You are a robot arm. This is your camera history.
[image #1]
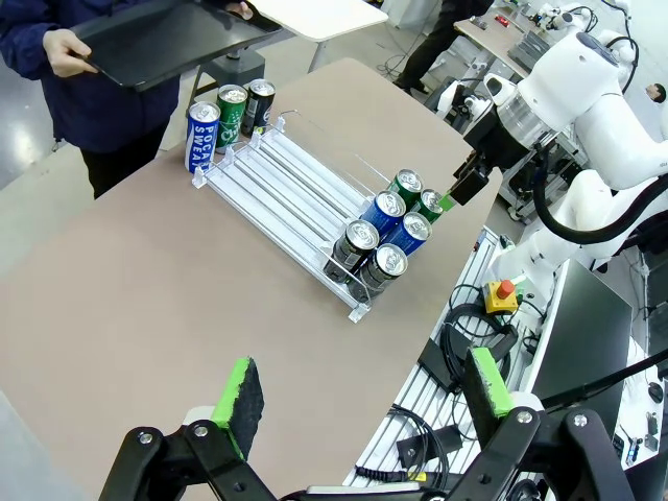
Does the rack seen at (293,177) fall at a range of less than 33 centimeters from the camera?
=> No
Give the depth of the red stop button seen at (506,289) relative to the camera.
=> 85.8 centimeters
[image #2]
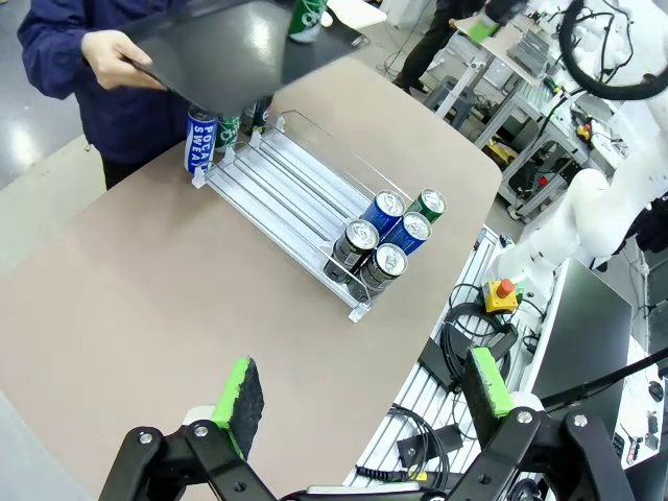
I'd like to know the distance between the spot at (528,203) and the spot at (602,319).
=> 157.2 centimeters
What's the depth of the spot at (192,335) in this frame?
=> 51.7 centimeters
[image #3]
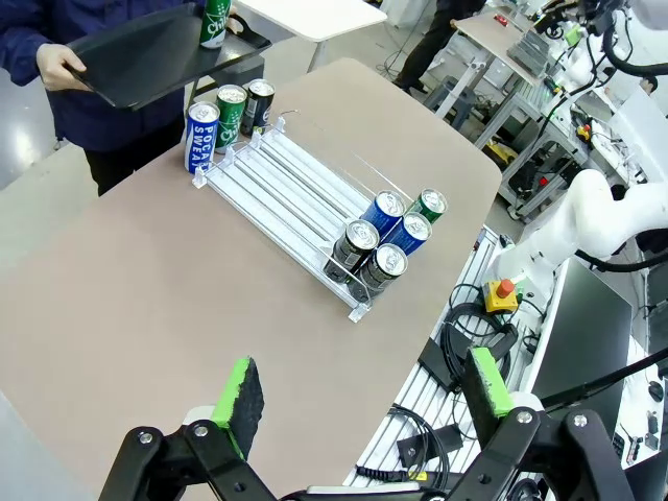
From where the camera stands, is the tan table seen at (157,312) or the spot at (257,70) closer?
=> The tan table seen at (157,312)
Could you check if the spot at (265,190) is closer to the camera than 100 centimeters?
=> Yes
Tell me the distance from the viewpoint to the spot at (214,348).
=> 52.1 centimeters
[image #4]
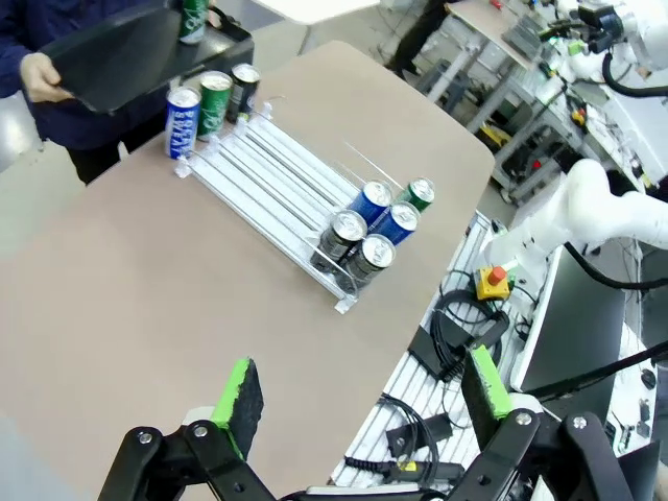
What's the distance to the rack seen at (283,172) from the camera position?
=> 68.9 centimeters
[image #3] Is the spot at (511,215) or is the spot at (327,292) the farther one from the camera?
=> The spot at (511,215)
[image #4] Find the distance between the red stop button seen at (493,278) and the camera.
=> 86.3 centimeters
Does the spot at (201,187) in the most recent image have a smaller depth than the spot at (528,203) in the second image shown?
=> Yes
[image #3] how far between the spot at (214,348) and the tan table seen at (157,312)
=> 10.1 centimeters
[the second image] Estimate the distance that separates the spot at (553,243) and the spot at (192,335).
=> 82.8 centimeters
